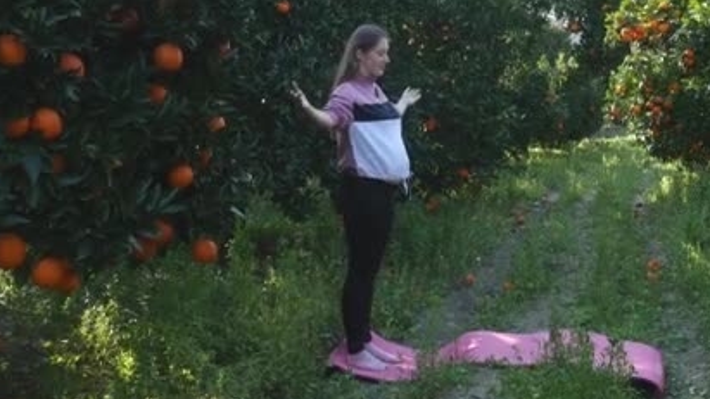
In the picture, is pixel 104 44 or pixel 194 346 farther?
pixel 194 346

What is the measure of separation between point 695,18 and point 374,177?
5591mm

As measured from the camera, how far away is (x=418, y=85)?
784 centimetres

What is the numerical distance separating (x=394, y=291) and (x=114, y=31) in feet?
11.5

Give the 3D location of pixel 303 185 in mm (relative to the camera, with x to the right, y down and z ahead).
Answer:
(-315, -84, 6096)

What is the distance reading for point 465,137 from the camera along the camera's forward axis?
8851 mm

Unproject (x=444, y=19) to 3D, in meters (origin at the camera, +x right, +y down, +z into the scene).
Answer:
(0.79, -1.57, 8.65)

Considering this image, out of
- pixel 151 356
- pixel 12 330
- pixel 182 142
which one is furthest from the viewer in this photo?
pixel 12 330

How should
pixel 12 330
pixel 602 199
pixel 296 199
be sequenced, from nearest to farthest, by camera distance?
pixel 12 330
pixel 296 199
pixel 602 199

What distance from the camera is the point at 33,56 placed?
2.74 metres

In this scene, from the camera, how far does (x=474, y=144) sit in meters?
8.96

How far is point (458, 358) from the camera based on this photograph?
5.04 meters

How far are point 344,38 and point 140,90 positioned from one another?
12.0ft

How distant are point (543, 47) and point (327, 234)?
993 cm

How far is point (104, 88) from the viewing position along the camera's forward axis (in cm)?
283

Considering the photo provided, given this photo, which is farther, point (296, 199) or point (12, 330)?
point (296, 199)

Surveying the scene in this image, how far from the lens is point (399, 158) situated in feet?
15.2

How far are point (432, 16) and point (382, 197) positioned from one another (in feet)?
13.8

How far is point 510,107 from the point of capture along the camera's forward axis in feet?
30.6

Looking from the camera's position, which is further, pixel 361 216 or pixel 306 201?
pixel 306 201

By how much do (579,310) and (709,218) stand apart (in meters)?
2.70

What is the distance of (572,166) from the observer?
14.8 metres

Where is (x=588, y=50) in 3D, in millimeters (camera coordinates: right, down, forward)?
(5027, -3206, 21184)
